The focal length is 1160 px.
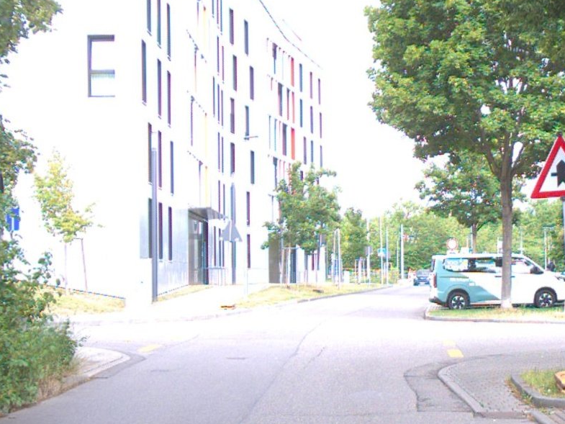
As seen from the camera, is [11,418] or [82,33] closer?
[11,418]

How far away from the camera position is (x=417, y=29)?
1342 inches

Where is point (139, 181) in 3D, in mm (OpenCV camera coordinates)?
(-5224, -1054, 43623)

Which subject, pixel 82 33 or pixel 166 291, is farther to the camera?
pixel 166 291

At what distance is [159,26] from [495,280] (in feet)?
59.2

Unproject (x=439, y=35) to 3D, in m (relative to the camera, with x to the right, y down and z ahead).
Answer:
(4.93, -5.27, 36.42)

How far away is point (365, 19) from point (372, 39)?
113 cm

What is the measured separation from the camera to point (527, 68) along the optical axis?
107 feet

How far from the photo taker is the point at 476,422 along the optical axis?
458 inches

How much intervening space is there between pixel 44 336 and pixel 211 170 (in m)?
53.0

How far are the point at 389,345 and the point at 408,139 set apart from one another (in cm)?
1516

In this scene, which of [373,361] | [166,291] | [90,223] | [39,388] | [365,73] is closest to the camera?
[39,388]

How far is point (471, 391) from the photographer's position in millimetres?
14551

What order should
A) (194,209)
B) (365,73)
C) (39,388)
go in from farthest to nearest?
(194,209) → (365,73) → (39,388)

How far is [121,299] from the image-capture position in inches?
1710

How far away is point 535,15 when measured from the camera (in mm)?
14970

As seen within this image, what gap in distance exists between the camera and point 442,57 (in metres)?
33.0

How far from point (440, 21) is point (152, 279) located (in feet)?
46.5

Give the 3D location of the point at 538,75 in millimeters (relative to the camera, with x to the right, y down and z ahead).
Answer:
(7160, -3655, 32216)

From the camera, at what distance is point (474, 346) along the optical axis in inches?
902

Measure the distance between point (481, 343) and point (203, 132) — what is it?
41.8 m

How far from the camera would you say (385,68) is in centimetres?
3540

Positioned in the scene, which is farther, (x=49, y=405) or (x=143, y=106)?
(x=143, y=106)
